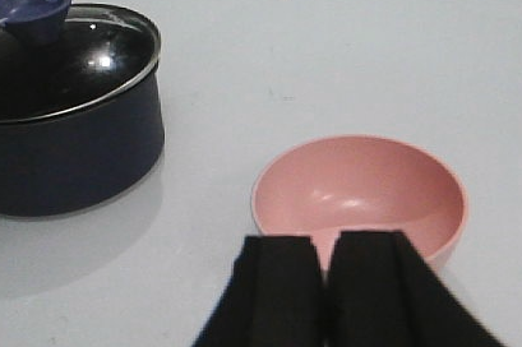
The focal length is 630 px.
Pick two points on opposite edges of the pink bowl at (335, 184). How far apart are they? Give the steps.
Physical size ≈ 13.1 cm
Opposite edges: (252, 202), (465, 202)
Size in pixels = 465 − 252 = 213 px
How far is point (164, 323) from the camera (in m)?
0.380
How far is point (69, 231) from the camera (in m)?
0.450
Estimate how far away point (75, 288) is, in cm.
40.4
